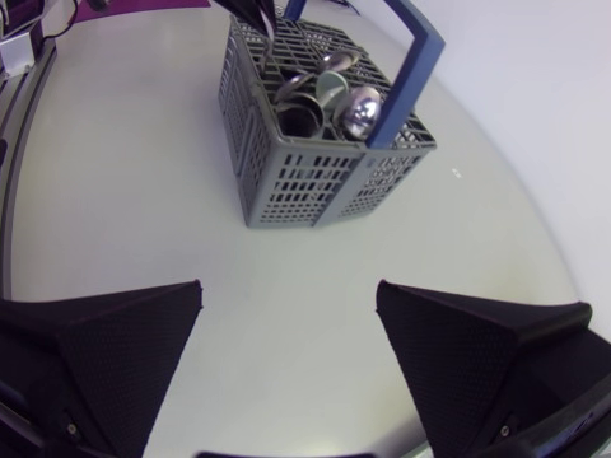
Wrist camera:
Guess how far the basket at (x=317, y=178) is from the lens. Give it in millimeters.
Approximately 218 mm

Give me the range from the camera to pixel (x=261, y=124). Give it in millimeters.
Approximately 193 mm

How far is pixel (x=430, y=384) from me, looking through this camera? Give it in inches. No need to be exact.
Approximately 3 in

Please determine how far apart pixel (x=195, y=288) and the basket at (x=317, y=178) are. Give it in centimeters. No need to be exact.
Approximately 14 cm

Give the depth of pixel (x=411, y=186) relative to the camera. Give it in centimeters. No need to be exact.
Approximately 38 cm

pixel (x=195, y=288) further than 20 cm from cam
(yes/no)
No

